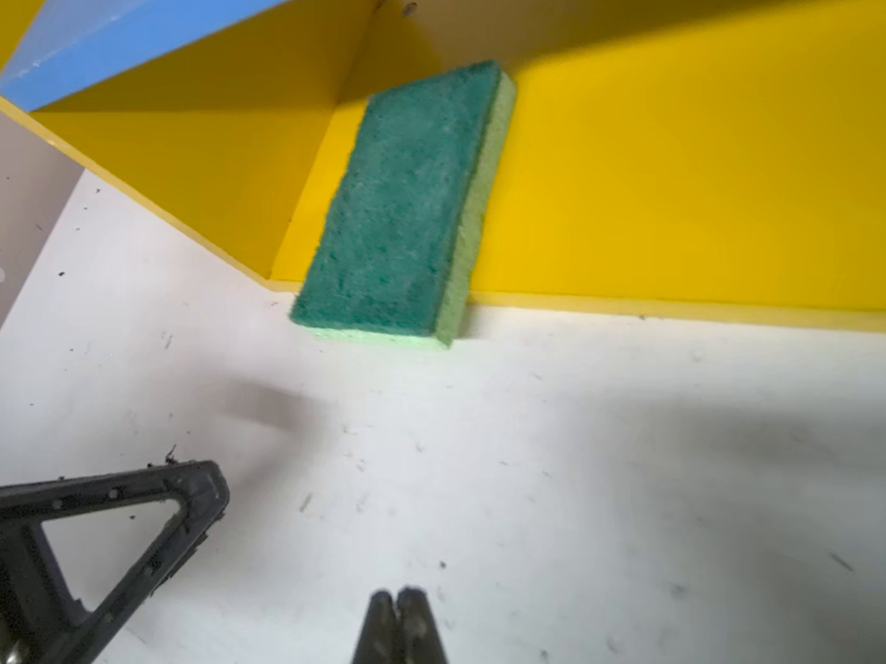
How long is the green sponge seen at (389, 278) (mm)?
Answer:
115mm
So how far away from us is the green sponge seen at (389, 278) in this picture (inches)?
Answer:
8.0in
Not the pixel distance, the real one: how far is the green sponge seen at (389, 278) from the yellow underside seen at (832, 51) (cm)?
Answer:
15.5cm
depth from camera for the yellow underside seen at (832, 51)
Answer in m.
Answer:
0.163m
